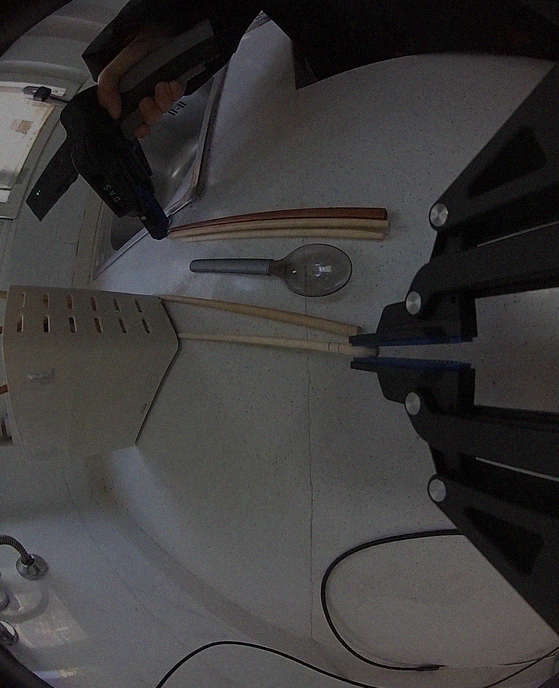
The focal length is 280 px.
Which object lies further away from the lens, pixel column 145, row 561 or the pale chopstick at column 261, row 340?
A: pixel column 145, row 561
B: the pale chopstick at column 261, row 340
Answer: A
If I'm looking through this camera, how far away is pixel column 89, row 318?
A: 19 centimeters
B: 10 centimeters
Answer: A
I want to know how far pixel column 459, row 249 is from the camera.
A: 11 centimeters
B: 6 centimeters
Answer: B
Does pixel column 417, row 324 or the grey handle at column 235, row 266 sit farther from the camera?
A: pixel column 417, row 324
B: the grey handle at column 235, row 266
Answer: B
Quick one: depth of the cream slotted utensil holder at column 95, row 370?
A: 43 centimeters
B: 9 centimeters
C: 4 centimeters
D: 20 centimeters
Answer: D
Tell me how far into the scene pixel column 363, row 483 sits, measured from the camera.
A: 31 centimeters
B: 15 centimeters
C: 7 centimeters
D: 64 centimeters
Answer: B
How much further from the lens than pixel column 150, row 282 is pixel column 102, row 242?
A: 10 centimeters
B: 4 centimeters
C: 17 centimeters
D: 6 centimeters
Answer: C
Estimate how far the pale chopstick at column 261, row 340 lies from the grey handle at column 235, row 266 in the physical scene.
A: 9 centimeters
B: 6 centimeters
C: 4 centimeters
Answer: B
